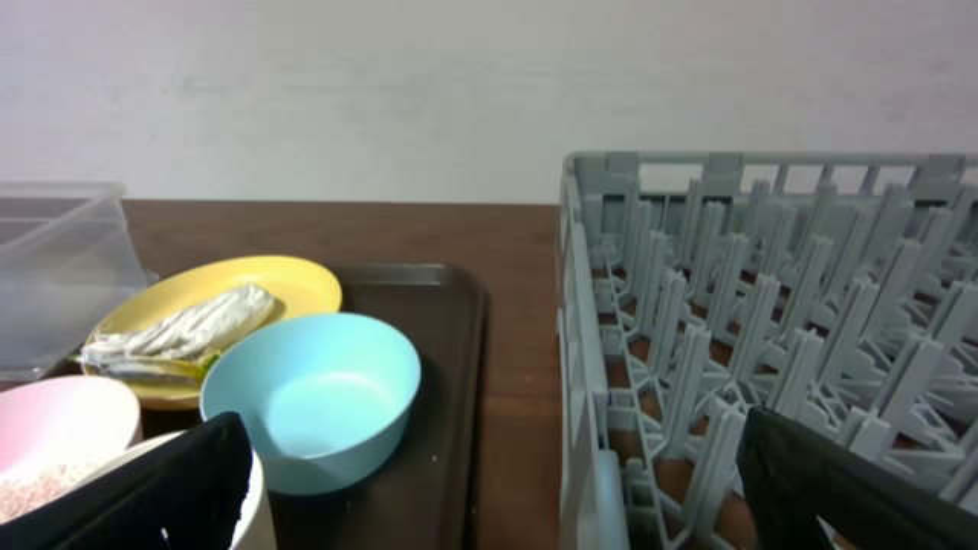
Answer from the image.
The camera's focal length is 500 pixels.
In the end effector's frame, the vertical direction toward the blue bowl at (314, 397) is down.
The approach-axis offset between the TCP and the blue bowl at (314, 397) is 18 cm.
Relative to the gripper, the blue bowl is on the left.
